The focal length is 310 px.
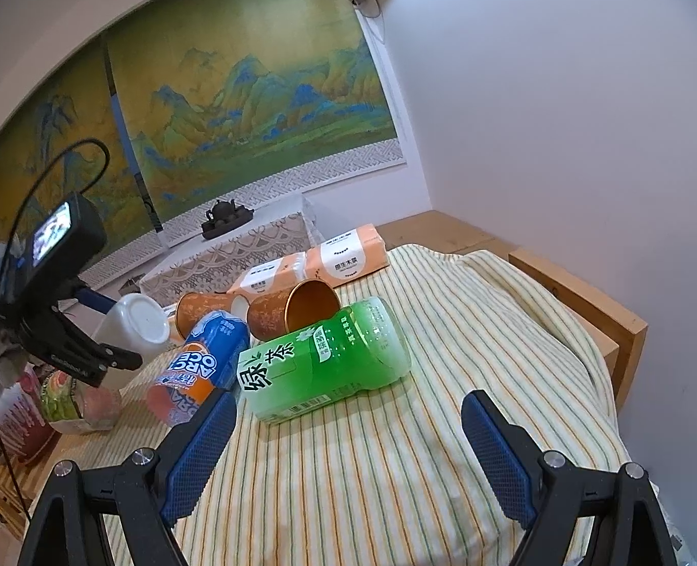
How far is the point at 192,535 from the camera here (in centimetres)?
14.2

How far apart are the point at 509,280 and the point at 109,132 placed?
2.109 metres

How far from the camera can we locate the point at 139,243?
1616 mm

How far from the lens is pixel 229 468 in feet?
0.642

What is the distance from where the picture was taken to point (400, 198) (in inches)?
71.10

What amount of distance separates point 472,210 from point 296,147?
3.227 feet

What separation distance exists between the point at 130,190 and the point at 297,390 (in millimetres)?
1910

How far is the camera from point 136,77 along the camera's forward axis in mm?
1241

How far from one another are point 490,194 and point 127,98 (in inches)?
79.08

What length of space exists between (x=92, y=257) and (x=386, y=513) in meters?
0.251

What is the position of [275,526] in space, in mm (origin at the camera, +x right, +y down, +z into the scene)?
(-44, 146, 145)

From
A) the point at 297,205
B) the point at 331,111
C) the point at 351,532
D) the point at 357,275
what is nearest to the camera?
the point at 351,532

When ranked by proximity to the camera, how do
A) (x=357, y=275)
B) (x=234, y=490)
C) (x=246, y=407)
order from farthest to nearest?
1. (x=357, y=275)
2. (x=246, y=407)
3. (x=234, y=490)

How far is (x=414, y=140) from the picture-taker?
5.501 feet

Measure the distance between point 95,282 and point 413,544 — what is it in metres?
2.309

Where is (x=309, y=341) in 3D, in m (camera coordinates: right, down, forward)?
(-0.027, 0.041, 0.217)

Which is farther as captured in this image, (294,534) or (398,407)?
(398,407)

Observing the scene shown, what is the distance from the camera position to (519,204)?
3.126 feet

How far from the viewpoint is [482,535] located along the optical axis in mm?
110

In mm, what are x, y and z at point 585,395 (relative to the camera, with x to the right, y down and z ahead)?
(161, 73, 158)

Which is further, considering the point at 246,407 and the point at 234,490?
the point at 246,407

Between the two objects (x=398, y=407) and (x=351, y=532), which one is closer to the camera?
(x=351, y=532)

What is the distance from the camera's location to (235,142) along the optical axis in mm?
1541
